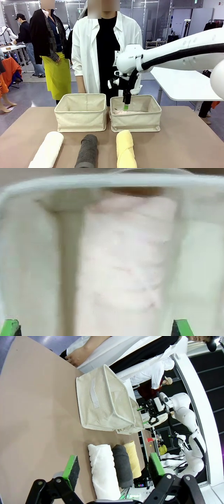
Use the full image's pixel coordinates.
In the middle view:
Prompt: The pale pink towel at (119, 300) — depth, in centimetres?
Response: 20.1

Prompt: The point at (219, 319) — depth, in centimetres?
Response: 27.9

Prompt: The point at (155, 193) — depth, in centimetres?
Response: 18.3

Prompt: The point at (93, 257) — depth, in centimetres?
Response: 19.5

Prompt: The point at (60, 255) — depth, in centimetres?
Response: 26.3

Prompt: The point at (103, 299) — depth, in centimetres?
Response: 20.3

